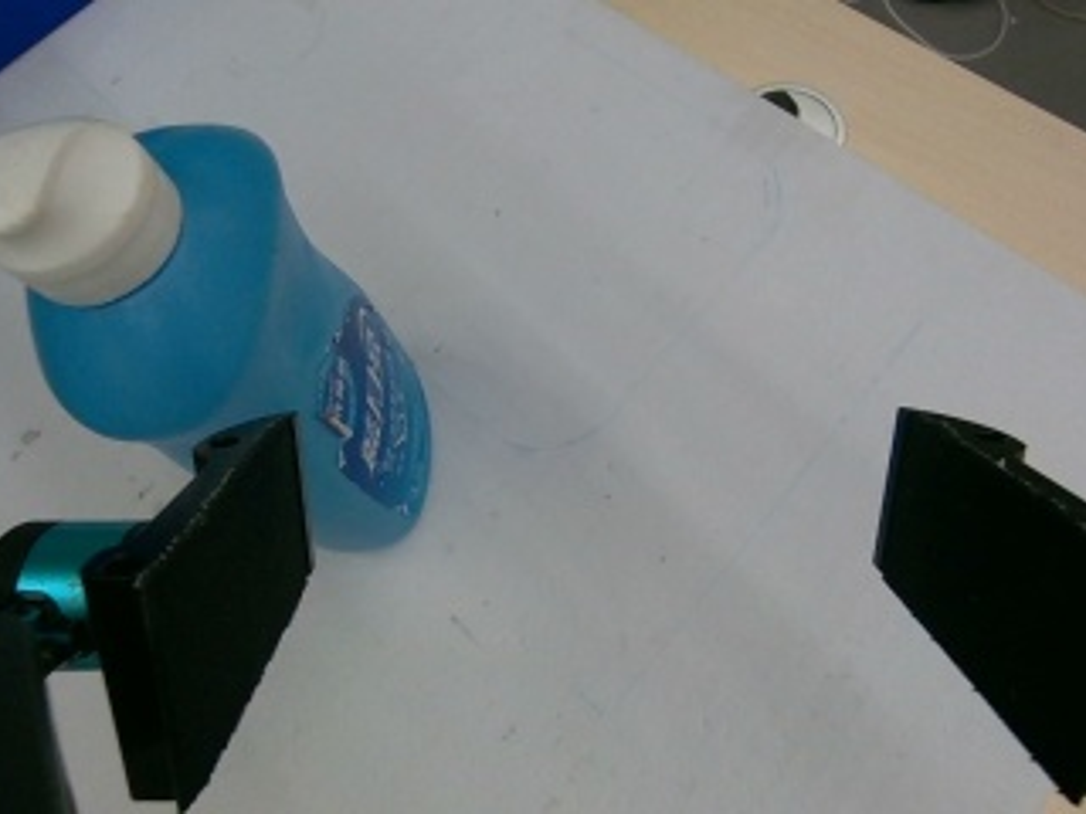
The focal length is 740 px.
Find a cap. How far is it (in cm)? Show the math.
Pixel: (69, 201)
Edge pixels: (4, 266), (139, 147)
Size in pixels = √((139 − 4)² + (266 − 147)²) = 180 px
Actual size ≈ 3.0 cm
Distance = focal length × actual size ÷ size in pixels = 740 × 3.0 ÷ 180 = 12.3 cm
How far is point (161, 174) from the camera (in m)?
0.137
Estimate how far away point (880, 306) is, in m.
0.305
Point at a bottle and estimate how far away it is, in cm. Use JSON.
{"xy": [201, 327], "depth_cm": 14.4}
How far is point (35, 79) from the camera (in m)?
0.401
